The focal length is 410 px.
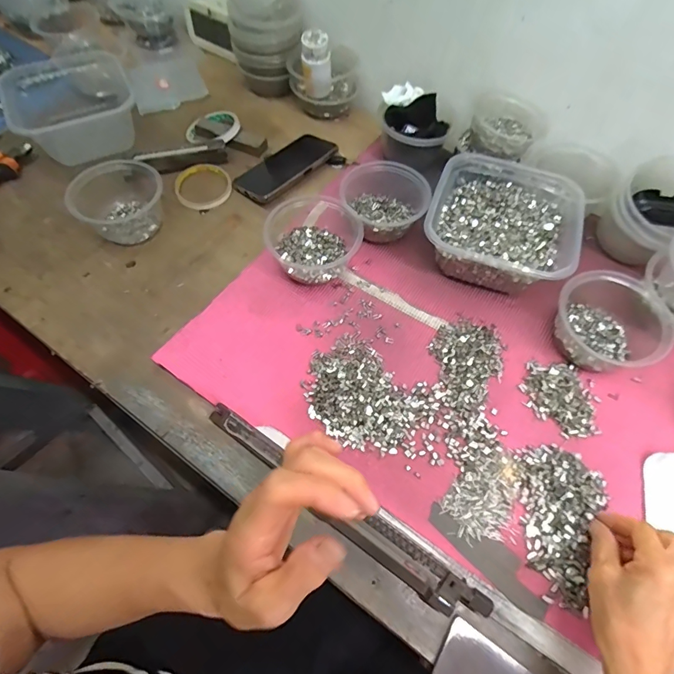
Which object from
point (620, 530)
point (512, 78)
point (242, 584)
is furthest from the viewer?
point (512, 78)

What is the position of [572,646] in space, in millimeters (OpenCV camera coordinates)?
(198, 260, 346)

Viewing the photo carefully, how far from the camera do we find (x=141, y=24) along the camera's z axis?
0.733m

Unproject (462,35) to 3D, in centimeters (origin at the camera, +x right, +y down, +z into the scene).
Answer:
(17.1, -41.2, 56.4)

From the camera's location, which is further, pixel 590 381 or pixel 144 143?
pixel 144 143

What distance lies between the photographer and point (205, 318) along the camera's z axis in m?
0.490

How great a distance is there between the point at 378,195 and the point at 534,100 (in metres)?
0.249

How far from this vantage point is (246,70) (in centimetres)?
69.0

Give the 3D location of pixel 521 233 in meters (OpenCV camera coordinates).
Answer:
(0.229, -0.129, 0.512)

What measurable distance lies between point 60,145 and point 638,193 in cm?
78.9

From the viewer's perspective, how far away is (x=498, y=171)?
56.3 centimetres

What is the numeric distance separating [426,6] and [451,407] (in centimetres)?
55.0

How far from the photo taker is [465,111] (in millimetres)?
604

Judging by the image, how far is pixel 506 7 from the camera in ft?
1.696

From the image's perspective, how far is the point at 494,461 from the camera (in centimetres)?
41.5

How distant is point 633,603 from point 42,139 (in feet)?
2.657

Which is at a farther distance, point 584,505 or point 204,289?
point 204,289

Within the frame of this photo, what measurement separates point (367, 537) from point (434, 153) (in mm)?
517

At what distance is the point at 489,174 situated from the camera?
54.4cm

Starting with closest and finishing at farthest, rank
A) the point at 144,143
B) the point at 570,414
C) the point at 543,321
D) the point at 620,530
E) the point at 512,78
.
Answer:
the point at 620,530 → the point at 570,414 → the point at 543,321 → the point at 512,78 → the point at 144,143

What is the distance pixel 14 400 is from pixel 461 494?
2.687ft

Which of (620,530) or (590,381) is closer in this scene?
(620,530)

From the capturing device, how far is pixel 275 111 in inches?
27.89
